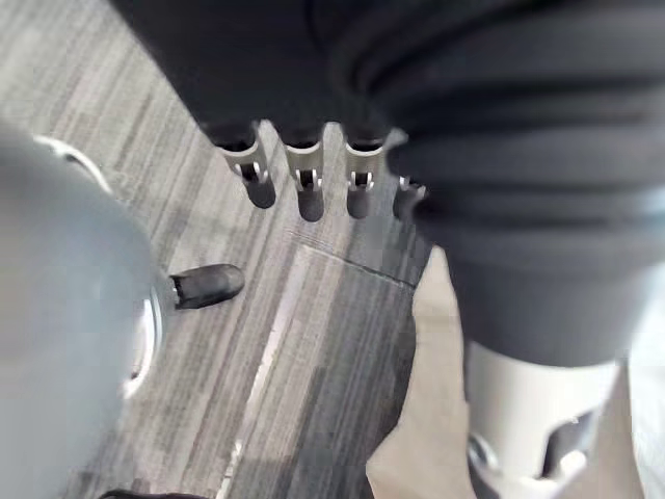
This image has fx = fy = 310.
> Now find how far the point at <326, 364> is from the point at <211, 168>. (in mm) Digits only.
421
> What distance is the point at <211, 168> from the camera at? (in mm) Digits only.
567
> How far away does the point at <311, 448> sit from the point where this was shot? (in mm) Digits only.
576
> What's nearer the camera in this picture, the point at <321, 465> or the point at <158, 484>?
point at <158, 484>
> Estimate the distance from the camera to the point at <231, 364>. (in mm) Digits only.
547
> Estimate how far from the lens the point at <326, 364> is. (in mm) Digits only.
603
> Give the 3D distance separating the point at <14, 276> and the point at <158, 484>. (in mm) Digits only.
509
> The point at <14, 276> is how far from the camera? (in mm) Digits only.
146
